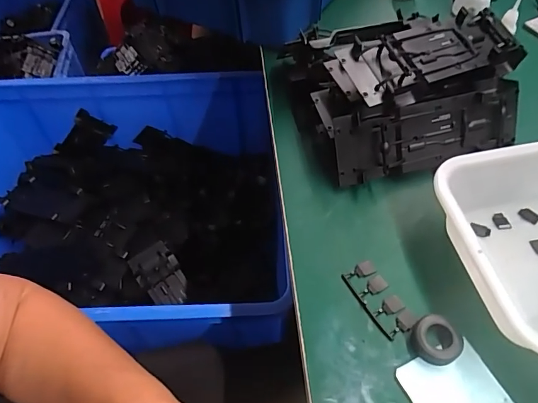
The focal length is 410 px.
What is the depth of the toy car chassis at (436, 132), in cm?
42.1
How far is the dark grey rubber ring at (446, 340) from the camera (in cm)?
33.5
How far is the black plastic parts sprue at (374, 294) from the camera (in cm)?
36.4
